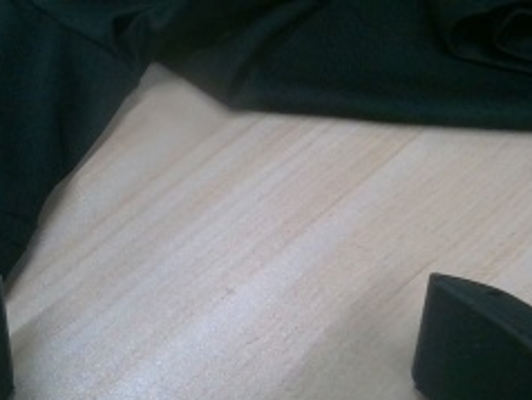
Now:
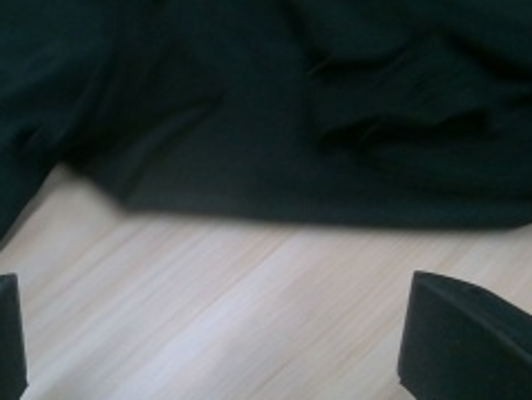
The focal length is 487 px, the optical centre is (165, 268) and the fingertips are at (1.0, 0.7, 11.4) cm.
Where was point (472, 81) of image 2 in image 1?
out of view
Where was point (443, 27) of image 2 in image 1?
out of view
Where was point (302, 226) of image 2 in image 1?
[429, 126]
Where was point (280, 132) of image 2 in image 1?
[401, 25]
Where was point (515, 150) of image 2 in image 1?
out of view
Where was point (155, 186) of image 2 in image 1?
[263, 82]
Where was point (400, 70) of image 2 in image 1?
out of view
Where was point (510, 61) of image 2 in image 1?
out of view
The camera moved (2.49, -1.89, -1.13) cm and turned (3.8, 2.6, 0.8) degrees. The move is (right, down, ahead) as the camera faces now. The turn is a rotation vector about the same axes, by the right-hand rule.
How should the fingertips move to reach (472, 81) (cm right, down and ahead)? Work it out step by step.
Match in image 1: out of view, so can't triangulate
Depth by eye ≈ 18.0 cm
Right of the camera ≈ 11.5 cm
Down from the camera ≈ -7.0 cm
Offset = (right, down, depth) - fingertips = (11.5, -7.0, 18.0) - (1.0, 0.7, 11.4) = (10.5, -7.7, 6.6) cm
Between the fingers? no
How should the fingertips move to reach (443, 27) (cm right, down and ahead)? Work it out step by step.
Match in image 1: out of view, so can't triangulate
Depth by eye ≈ 19.1 cm
Right of the camera ≈ 11.0 cm
Down from the camera ≈ -9.6 cm
Offset = (right, down, depth) - fingertips = (11.0, -9.6, 19.1) - (1.0, 0.7, 11.4) = (10.0, -10.3, 7.7) cm
Between the fingers? no
